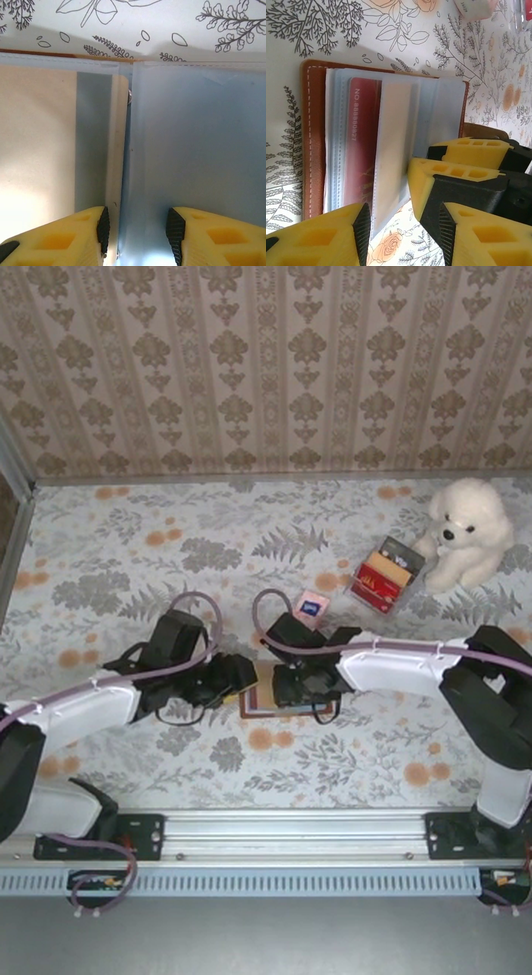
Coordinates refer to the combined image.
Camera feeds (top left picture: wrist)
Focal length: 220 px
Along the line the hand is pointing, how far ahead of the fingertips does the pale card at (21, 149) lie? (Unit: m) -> I'd say 0.014 meters.
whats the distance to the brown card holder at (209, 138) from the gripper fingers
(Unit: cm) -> Around 4.3 centimeters to the brown card holder at (209, 138).
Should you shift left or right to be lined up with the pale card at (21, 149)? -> The pale card at (21, 149)? left.
